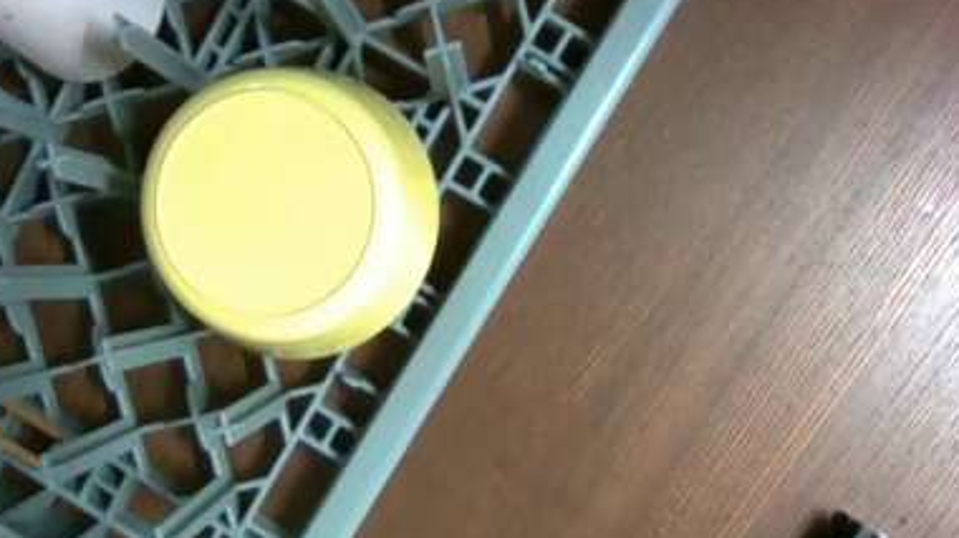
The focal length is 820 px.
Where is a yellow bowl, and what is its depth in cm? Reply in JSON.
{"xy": [291, 200], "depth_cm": 29.6}
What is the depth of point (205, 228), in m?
0.300
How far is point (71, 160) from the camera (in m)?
0.318
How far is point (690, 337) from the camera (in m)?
0.374
